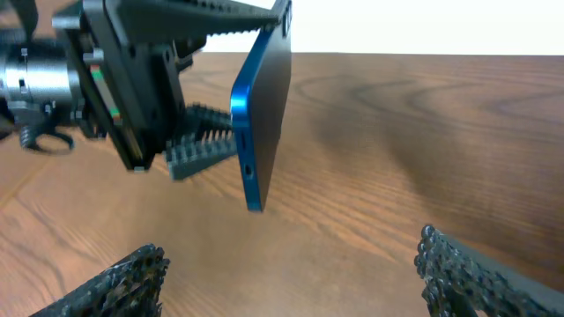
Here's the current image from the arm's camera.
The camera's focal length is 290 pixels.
Seen from the wrist camera, the phone is offset from the fingertips by 1 cm left.
For the fingertips to be even with the phone, the arm must advance 5 cm.
To point right at the phone, the image-frame shift for the gripper is up.
